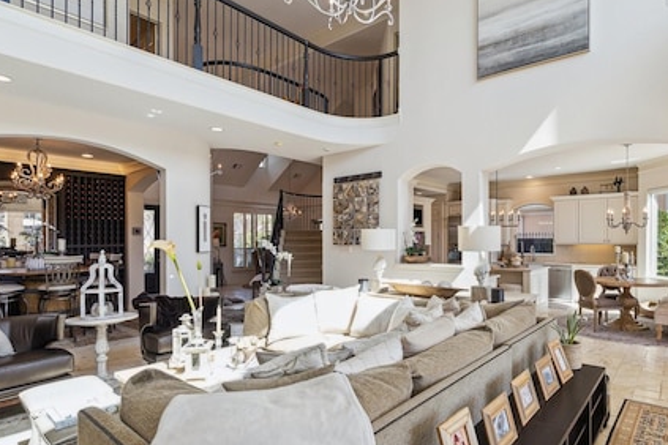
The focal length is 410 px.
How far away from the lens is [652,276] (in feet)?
22.9

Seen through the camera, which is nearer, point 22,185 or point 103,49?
point 103,49

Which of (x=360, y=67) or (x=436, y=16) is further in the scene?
(x=360, y=67)

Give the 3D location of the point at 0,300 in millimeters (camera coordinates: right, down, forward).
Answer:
(-4581, 1102, 6342)

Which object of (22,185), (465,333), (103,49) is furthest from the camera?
(22,185)

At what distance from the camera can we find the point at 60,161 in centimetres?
868

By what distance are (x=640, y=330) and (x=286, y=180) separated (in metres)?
9.48

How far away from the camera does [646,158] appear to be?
6676mm

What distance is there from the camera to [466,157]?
5467 millimetres

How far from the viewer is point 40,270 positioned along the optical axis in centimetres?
635

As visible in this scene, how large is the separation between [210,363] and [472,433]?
2064 millimetres

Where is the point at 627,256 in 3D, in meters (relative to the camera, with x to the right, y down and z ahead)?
(5.23, 0.61, 6.66)

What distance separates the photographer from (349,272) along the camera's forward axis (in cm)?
701

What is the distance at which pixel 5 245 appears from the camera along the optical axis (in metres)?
8.79

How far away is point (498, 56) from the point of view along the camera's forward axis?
5.19m

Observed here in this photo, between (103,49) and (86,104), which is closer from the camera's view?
(103,49)

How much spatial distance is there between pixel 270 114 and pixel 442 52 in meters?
2.64

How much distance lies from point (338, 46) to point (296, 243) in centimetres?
464

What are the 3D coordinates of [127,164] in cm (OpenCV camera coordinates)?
(-419, -118, 911)

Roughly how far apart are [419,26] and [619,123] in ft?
10.9

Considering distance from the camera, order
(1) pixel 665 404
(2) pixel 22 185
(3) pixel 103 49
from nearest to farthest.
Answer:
(1) pixel 665 404
(3) pixel 103 49
(2) pixel 22 185

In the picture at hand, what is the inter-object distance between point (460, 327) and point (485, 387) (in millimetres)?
490

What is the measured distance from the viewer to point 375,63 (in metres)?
9.32
